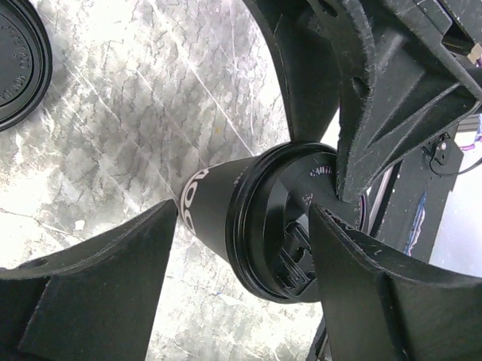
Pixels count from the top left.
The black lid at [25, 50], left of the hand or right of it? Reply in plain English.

The black lid at [25, 50] is positioned to the gripper's left.

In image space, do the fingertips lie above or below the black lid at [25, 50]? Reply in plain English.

In the shot, the fingertips are below the black lid at [25, 50].

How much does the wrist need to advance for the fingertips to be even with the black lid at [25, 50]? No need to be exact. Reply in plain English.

To be level with the black lid at [25, 50], the gripper must still advance 3 in.

